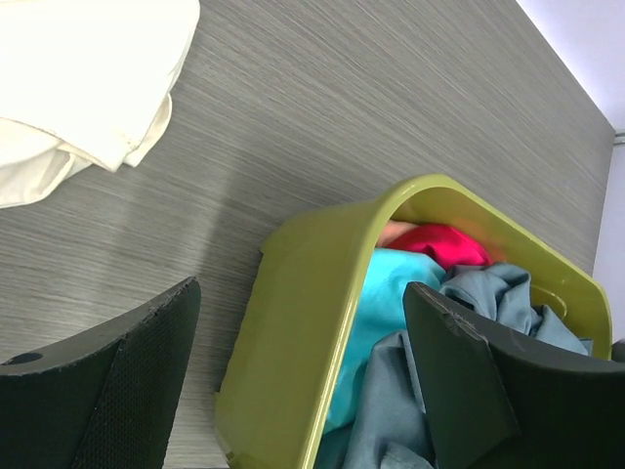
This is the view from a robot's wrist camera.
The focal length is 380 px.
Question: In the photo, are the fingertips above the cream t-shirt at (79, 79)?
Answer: no

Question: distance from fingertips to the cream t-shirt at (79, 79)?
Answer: 7.4 inches

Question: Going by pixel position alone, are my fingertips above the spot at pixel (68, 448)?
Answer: yes

